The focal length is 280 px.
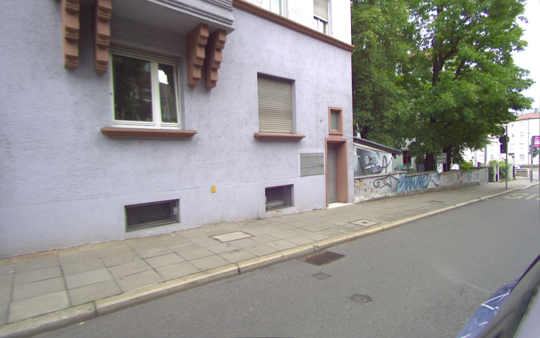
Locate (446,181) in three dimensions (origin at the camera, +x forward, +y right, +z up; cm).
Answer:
(1712, 1104, -91)

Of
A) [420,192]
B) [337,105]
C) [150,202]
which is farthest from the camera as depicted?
[420,192]

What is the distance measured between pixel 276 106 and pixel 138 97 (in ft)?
18.4

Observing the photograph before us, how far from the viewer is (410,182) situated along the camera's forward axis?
14.0 metres

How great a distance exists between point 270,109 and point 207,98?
2.08 m

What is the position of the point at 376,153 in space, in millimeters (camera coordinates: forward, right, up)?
(12226, 4832, 499)

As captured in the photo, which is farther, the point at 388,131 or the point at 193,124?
the point at 388,131

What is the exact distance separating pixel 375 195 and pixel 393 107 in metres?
6.44

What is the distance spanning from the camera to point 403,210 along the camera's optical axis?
353 inches

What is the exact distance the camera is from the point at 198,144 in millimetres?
6487

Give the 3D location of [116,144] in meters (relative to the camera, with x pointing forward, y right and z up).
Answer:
(5.39, -2.90, 0.39)

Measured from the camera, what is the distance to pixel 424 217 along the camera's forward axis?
8482mm

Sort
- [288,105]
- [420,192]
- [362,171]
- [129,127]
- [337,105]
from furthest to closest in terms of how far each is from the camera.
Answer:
[420,192] > [362,171] > [337,105] > [288,105] > [129,127]

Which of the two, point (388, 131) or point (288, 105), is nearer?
point (288, 105)

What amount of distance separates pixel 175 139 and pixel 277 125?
125 inches

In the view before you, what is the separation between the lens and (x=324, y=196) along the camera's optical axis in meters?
9.43

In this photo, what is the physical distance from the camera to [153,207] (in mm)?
6066

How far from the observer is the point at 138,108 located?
1038cm

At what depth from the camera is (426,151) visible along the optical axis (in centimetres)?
1839

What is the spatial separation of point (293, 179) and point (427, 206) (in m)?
5.30

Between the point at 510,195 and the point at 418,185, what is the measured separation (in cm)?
480

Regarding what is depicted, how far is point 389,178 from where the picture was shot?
1255cm

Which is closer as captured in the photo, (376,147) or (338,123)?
(338,123)
